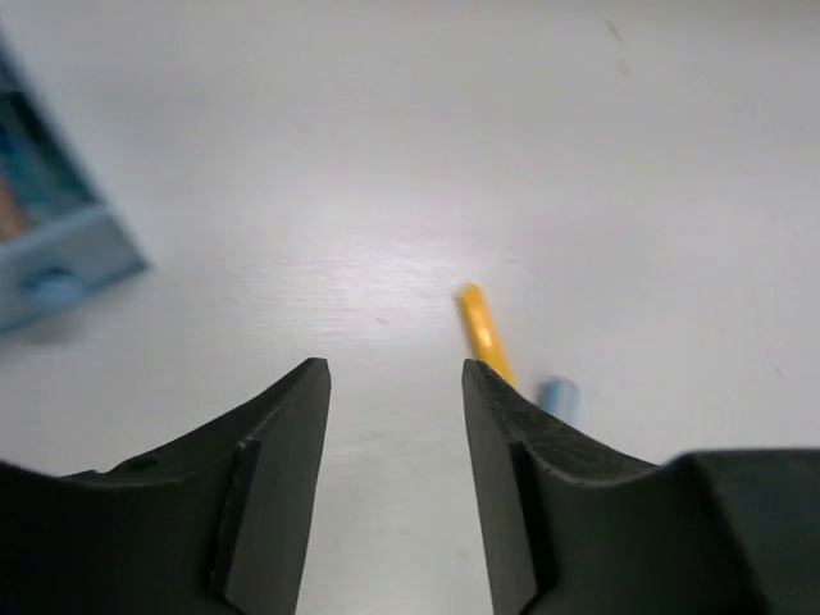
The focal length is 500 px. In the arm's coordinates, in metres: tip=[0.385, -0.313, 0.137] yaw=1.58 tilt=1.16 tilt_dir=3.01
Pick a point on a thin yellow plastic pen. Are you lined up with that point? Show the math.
Thin yellow plastic pen: pixel (488, 349)
Spot straight below the gripper: (333, 401)
Gap right in the image ~ 0.085 m
Gap up in the image ~ 0.030 m
Image right, in the arm's axes = (cos(yaw), sin(yaw)) = (cos(1.58), sin(1.58)) = (-0.009, 1.000)
Image up, in the arm's axes = (-sin(yaw), cos(yaw)) = (-1.000, -0.009)
Move = gap right * image right + gap up * image up = 0.085 * (-0.009, 1.000) + 0.030 * (-1.000, -0.009) = (-0.031, 0.085) m
Target = tip + move = (0.385, -0.313) + (-0.031, 0.085) = (0.354, -0.228) m
Length of the move = sqrt((-0.031)**2 + 0.085**2) = 0.090 m
Lined up (within 0.02 m)? 0.090 >= 0.02, so no
